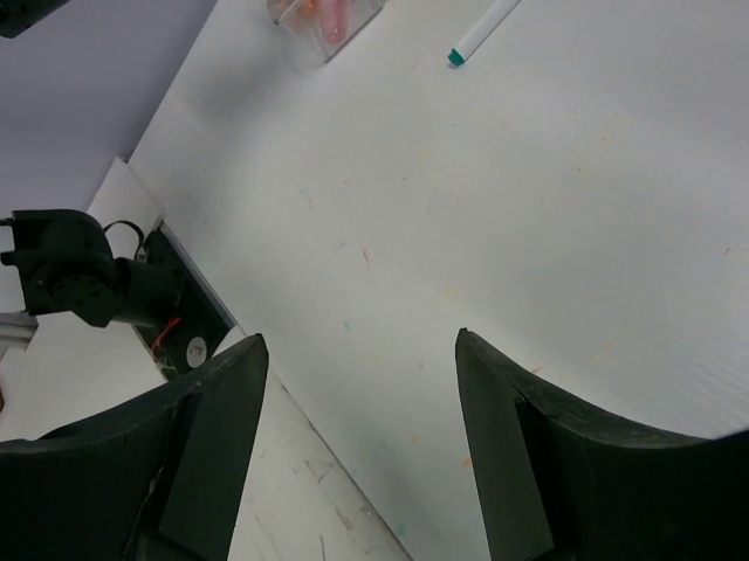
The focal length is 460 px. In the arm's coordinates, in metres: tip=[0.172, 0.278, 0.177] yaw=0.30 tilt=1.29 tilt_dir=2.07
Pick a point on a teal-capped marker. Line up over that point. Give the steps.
Teal-capped marker: pixel (482, 28)
Where the gripper would land: (519, 390)
Gap right in the image ≈ 0.011 m, ignoring height (the point only appears left of the landing spot because of the viewpoint)
Gap up in the image ≈ 0.256 m
Image right, in the arm's axes = (cos(yaw), sin(yaw)) = (cos(0.30), sin(0.30)) = (0.955, 0.296)
Image up, in the arm's axes = (-sin(yaw), cos(yaw)) = (-0.296, 0.955)
Move = gap right × image right + gap up × image up = 0.011 × (0.955, 0.296) + 0.256 × (-0.296, 0.955) = (-0.065, 0.248) m
Goal = tip + move = (0.172, 0.278) + (-0.065, 0.248) = (0.107, 0.526) m
Length of the move = √((-0.065)² + 0.248²) = 0.256 m
Already lined up (within 0.02 m)? 0.256 ≥ 0.02, so no
